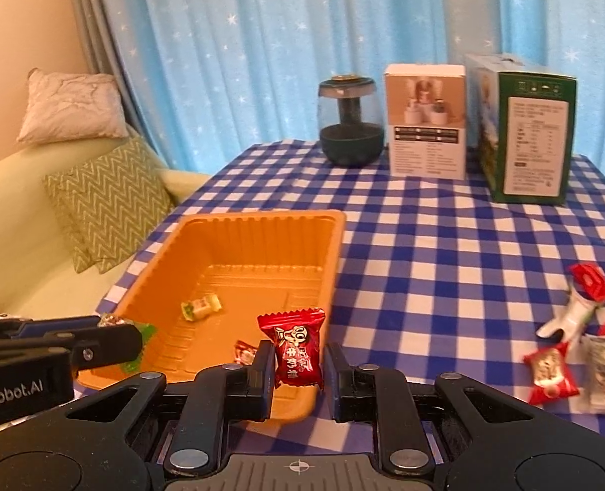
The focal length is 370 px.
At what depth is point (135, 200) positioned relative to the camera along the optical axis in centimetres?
122.3

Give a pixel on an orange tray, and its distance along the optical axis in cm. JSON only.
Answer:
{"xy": [260, 219], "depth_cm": 45.9}

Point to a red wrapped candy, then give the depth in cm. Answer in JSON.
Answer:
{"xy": [295, 347], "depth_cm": 14.2}

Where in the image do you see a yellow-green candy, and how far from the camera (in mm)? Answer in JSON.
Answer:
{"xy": [200, 305], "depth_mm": 414}

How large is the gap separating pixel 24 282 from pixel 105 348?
1.30m

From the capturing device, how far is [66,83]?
1.20 metres

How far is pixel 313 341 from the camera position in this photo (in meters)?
0.14

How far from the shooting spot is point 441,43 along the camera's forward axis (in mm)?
774

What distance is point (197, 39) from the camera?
110.9 cm

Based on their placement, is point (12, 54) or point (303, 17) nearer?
point (303, 17)

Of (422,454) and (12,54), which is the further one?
(12,54)

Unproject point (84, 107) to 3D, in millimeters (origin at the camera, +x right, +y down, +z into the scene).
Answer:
(-821, -533, 1179)

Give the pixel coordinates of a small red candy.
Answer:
(245, 351)

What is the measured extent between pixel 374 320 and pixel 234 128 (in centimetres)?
104.1

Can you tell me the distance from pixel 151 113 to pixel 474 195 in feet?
4.24

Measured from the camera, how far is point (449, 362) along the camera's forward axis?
1.045 feet

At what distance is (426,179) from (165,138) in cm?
117.5

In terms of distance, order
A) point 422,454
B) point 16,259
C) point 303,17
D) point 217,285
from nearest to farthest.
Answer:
point 422,454
point 217,285
point 303,17
point 16,259

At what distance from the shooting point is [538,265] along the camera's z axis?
0.40 m

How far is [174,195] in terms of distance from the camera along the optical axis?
1.35 m

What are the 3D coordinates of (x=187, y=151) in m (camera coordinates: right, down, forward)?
(-0.459, -0.380, 1.435)
